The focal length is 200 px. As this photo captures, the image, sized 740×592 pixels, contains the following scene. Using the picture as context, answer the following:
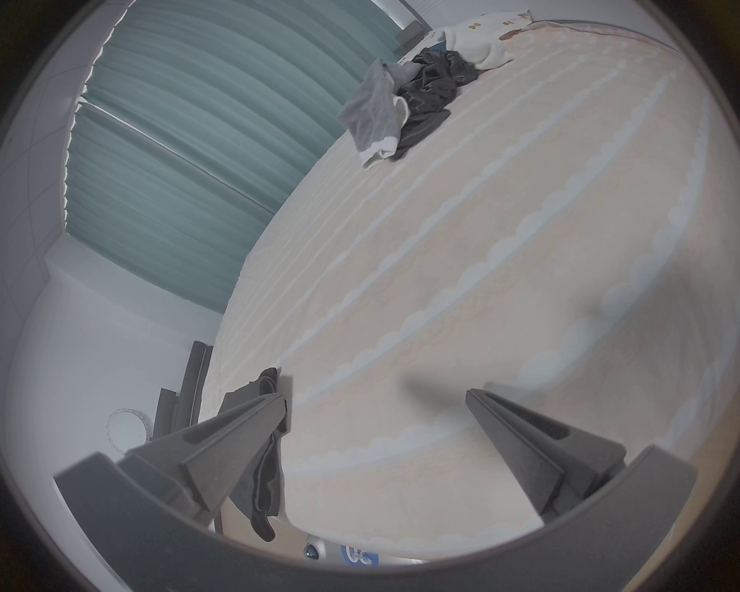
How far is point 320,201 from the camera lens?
1.630ft

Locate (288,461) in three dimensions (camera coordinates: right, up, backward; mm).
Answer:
(-92, -189, -179)

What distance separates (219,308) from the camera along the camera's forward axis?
2.190 m

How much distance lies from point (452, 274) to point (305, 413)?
0.204m

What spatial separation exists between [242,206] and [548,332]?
6.322ft

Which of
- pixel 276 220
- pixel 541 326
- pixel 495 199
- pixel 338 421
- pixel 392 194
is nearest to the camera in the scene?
pixel 541 326

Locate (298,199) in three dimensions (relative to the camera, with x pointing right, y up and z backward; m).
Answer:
(-0.308, 0.420, -0.795)

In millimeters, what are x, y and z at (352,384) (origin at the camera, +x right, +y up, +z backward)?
(-15, -78, -169)

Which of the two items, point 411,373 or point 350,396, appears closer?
point 411,373

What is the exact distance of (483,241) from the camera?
13.5 cm

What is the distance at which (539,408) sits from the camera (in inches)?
2.86

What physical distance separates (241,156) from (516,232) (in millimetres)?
1765

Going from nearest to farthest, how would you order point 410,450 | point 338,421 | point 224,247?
point 410,450 < point 338,421 < point 224,247

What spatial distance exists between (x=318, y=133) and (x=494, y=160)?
59.93 inches

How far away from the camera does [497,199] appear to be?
0.454 ft

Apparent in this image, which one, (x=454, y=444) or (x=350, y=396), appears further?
(x=350, y=396)

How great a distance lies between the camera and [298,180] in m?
1.393

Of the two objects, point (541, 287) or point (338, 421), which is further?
point (338, 421)

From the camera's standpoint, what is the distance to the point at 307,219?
0.509 meters

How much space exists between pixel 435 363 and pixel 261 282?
24.06 inches

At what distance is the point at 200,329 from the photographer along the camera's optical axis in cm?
193.6

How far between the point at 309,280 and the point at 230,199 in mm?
1651

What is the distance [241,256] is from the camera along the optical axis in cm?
176.1
